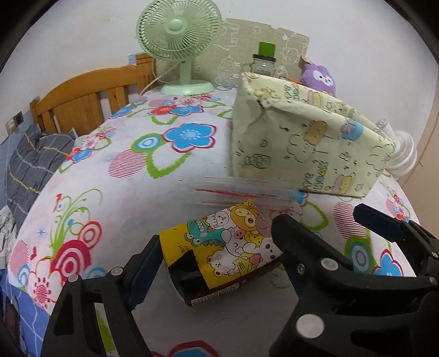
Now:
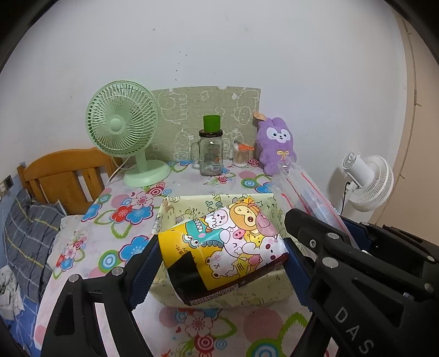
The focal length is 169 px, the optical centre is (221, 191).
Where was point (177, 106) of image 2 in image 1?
[228, 34]
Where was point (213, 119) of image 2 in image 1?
[268, 46]
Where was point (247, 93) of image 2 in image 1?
[296, 38]
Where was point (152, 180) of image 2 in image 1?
[196, 92]
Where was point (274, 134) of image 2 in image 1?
[320, 76]
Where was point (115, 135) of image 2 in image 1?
[172, 35]
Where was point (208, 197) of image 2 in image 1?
[287, 82]
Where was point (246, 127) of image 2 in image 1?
[292, 67]
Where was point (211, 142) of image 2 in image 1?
[264, 65]
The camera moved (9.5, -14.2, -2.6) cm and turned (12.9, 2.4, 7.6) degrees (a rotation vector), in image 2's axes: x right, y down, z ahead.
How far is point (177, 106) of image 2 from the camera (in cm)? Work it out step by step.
In image 1: (228, 34)
Lens distortion: too large to triangulate
Depth ~ 53.8 cm
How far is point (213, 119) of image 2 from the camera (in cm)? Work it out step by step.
In image 1: (268, 46)
Lens distortion: too large to triangulate
Depth ~ 45.5 cm
